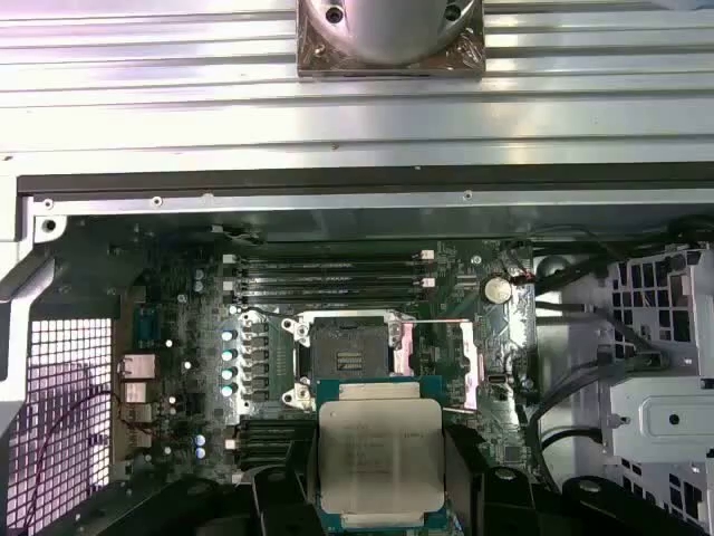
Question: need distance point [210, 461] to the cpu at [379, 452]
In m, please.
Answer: ~0.231 meters

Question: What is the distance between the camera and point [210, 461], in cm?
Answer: ~33.3 centimeters

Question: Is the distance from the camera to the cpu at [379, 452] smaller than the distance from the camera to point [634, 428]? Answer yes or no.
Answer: yes

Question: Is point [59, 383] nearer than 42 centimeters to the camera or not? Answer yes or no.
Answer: yes

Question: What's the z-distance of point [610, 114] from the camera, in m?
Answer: ~0.367 meters

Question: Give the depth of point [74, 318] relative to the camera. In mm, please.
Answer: ~267 millimeters

